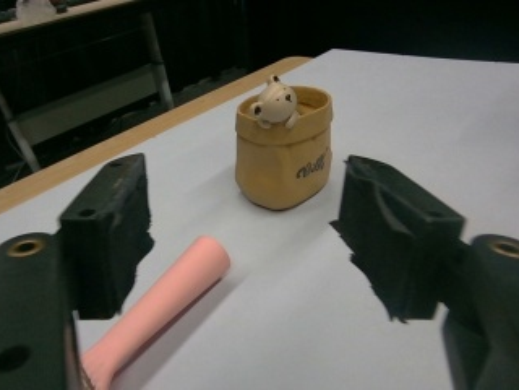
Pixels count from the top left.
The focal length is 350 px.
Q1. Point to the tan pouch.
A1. (x=284, y=150)

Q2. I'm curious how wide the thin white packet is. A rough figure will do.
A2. not in frame

